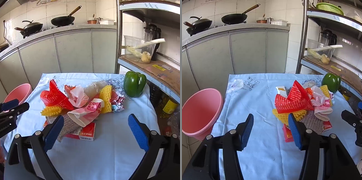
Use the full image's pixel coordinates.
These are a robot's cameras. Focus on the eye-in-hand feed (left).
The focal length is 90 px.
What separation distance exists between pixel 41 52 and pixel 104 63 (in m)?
0.784

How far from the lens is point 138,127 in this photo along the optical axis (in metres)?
0.073

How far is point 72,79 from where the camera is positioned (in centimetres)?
38.9

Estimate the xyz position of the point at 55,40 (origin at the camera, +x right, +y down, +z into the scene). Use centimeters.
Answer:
(-34.5, -48.2, 69.1)

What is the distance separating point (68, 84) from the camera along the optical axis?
0.368 meters

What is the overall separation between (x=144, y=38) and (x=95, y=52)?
587mm

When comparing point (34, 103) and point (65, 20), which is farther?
point (65, 20)

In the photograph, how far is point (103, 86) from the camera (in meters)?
0.279

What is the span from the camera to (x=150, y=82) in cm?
36.2

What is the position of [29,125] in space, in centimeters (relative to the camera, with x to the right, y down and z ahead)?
(-20.4, 11.6, 21.2)

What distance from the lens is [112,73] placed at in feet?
4.135

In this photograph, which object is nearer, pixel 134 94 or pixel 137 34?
pixel 134 94

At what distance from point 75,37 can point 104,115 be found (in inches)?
32.59

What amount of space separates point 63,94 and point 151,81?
1.363 feet

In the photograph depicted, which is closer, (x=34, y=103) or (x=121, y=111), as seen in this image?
(x=121, y=111)

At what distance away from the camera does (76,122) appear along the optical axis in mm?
182

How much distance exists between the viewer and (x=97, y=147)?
165 mm
